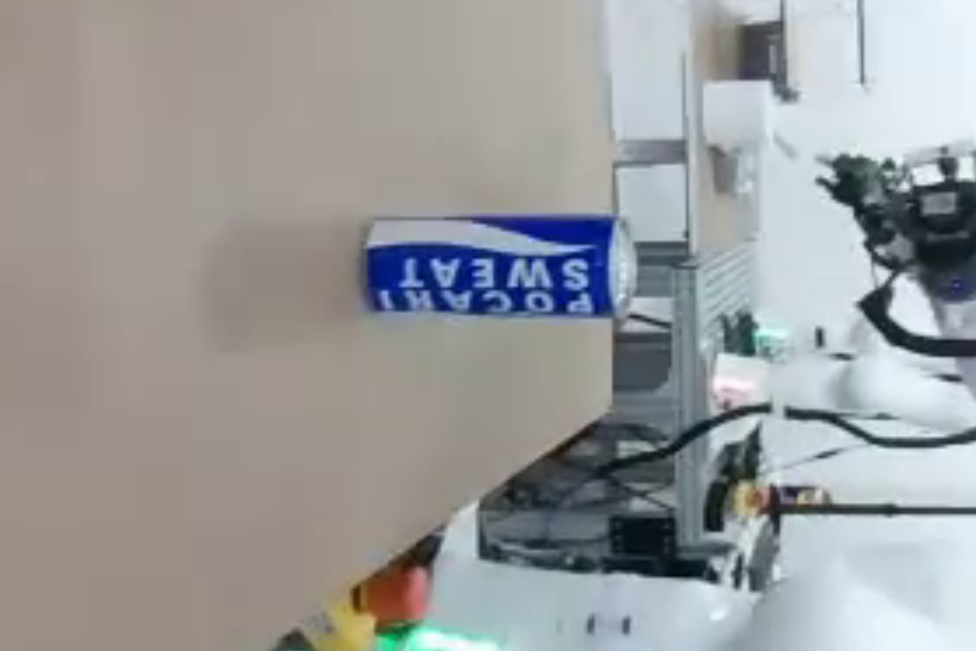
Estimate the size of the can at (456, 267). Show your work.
True size ~ 13.2 cm
Edge pixels: (362, 267), (617, 267)
Size in pixels = 617 - 362 = 255 px
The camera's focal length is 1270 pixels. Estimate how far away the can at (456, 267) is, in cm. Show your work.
Distance from the camera = focal length * true size / size in pixels = 1270 * 13.2 / 255 = 65.7 cm
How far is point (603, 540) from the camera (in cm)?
281.8
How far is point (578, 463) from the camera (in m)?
2.972
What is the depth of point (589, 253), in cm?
60.0
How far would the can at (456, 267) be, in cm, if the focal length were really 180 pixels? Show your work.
Distance from the camera = focal length * true size / size in pixels = 180 * 13.2 / 255 = 9.3 cm
